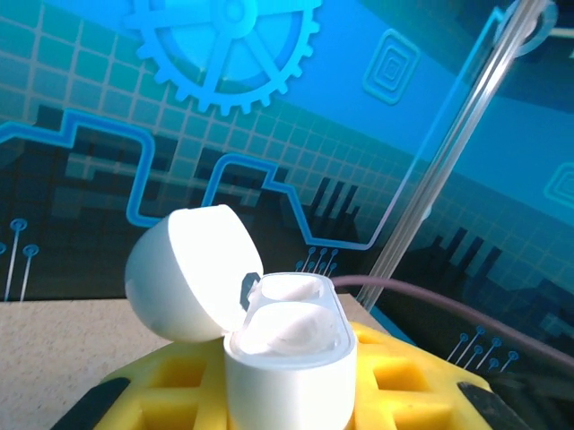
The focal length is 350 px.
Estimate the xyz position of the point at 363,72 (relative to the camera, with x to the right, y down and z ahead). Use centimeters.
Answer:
(14.1, -26.2, 63.9)

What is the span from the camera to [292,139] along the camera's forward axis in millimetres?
631

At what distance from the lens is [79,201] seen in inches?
19.38

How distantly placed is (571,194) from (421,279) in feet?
1.189

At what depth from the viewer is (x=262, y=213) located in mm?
675

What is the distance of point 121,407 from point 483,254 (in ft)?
2.802

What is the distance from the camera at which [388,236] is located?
92.5cm

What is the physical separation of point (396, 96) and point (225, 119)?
14.50 inches

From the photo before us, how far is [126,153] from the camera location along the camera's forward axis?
49.6 cm

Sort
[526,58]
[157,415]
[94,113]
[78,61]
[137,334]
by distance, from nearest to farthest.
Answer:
[157,415] → [78,61] → [94,113] → [137,334] → [526,58]

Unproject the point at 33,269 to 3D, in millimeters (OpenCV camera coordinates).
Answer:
(-368, 80, 502)

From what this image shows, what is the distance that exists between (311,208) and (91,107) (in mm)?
437

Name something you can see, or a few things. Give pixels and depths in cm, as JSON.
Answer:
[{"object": "open charging case", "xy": [287, 358], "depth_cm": 5.1}]

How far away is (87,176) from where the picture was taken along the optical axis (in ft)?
1.588

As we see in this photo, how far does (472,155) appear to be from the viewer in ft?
2.675

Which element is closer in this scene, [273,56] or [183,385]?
[183,385]

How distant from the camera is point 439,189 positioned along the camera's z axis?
0.865m

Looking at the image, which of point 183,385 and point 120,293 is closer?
point 183,385
